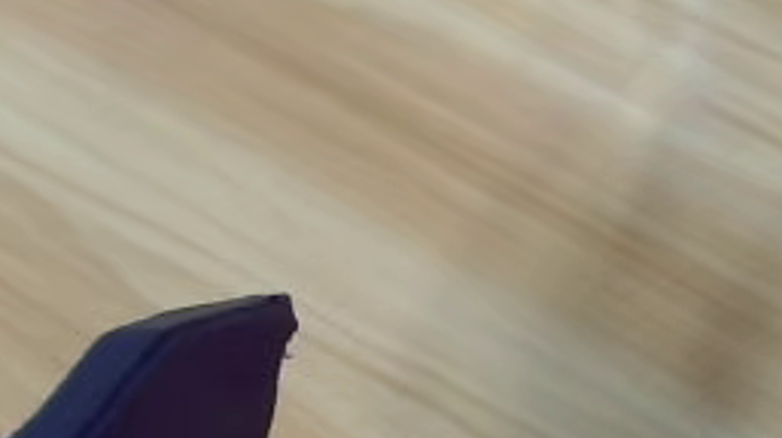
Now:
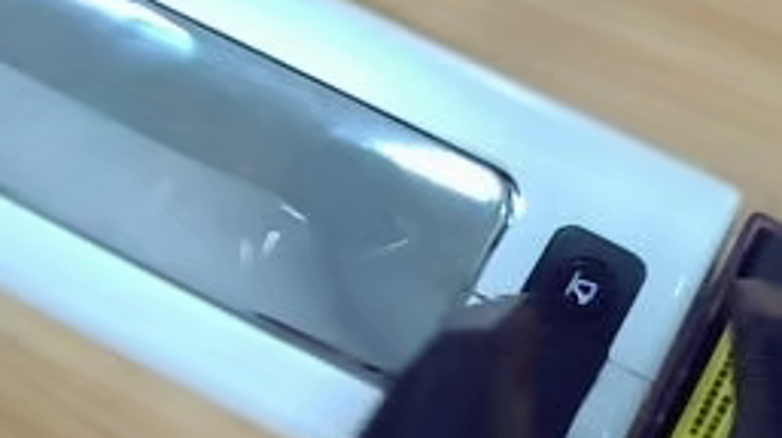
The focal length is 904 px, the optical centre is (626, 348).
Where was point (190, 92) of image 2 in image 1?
out of view
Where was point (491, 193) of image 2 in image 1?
out of view
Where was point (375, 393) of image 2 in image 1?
out of view
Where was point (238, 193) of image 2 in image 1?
out of view
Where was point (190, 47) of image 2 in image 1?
out of view
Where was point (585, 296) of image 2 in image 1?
out of view
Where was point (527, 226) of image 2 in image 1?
out of view
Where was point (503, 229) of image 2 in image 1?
out of view
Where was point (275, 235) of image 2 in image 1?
out of view
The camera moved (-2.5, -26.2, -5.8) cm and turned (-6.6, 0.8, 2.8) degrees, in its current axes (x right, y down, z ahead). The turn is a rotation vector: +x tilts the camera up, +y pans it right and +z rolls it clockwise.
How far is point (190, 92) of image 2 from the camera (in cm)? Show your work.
Same point in image 1: out of view, so can't triangulate
Estimated depth ≈ 18.2 cm
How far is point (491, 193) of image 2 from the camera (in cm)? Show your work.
Same point in image 1: out of view, so can't triangulate
Estimated depth ≈ 18.0 cm
